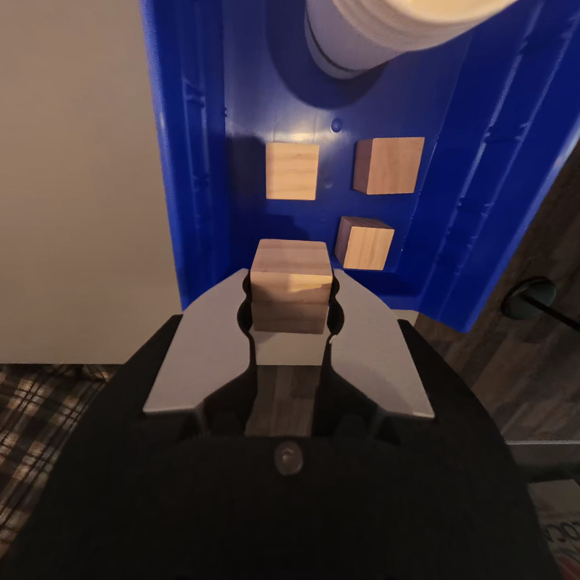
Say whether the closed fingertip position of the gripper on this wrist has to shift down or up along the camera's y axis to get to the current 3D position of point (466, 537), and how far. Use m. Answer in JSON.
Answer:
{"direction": "down", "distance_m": 0.050}

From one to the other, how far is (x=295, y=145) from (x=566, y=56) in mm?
152

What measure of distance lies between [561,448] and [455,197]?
3018 mm

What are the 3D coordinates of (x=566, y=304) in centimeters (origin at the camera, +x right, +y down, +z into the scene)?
(144.4, 7.5, 126.9)

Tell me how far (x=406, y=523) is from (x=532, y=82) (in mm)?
229

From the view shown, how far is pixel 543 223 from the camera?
104.8 cm

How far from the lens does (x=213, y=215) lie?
0.627ft

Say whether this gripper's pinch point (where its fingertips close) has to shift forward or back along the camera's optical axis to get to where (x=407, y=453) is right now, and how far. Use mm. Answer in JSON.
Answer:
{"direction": "back", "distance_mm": 93}

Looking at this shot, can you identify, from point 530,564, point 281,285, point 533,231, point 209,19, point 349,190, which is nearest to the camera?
point 530,564

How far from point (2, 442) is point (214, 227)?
0.455 m

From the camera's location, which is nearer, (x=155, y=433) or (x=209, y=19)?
(x=155, y=433)

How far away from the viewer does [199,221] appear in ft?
0.543

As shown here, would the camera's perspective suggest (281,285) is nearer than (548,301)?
Yes

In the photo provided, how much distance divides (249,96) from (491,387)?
206.8 cm

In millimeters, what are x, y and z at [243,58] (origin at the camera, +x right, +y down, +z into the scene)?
(-34, -172, 180)

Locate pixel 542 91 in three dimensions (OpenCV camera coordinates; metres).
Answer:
(0.145, -0.114, 0.140)

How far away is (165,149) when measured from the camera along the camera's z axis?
4.73 inches

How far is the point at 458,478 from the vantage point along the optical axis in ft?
0.163

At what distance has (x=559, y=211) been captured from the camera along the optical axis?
1023 millimetres

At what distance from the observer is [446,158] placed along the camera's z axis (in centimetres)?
20.4

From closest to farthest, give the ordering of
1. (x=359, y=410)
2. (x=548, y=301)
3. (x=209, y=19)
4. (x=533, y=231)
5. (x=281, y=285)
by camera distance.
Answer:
(x=359, y=410), (x=281, y=285), (x=209, y=19), (x=533, y=231), (x=548, y=301)

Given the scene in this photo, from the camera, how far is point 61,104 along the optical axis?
187 millimetres

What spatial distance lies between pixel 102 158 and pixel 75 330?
0.202 m

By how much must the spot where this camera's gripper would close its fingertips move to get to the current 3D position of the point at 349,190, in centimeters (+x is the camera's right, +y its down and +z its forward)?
(5.6, -8.5, 8.6)

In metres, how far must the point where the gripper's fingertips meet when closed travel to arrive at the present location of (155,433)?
0.102

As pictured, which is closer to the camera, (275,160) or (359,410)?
(359,410)

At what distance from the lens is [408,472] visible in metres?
0.047
